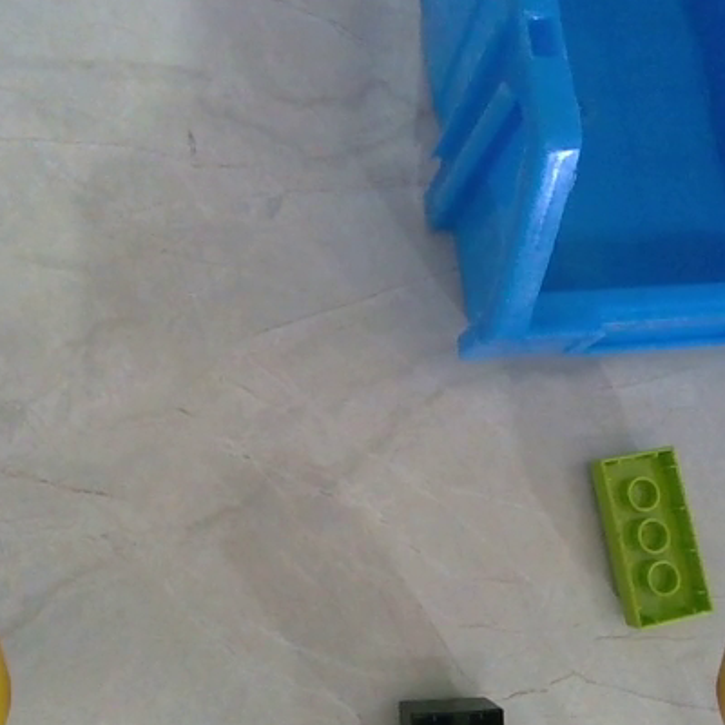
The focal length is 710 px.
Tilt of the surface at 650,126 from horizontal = 1°
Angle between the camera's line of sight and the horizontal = 74°
